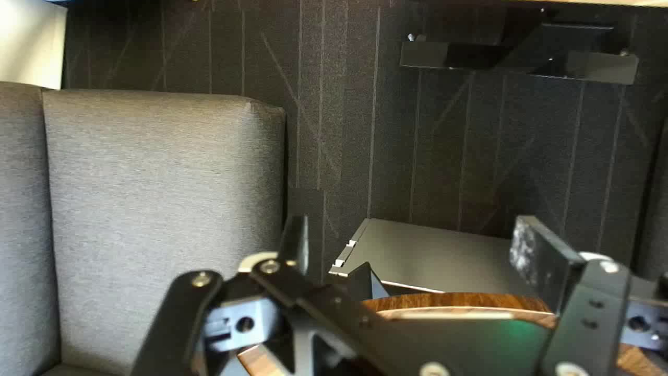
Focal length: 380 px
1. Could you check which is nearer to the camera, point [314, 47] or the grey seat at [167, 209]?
The grey seat at [167, 209] is closer.
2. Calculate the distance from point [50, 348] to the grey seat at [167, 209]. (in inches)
Best guess: 26.0 in.
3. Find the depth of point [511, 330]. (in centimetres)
I'd say 9.2 cm.
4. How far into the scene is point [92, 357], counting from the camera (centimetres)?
Around 131.6 cm.
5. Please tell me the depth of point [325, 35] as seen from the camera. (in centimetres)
Around 145.1 cm.
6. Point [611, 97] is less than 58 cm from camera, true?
no
